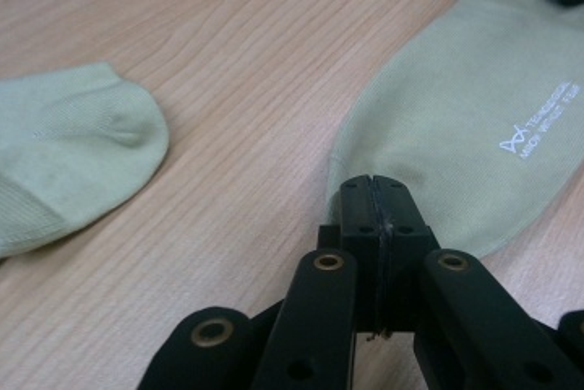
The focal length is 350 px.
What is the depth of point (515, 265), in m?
0.11
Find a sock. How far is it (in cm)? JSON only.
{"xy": [477, 117], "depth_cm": 11.8}
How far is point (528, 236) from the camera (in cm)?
11.1
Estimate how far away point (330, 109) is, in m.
0.14
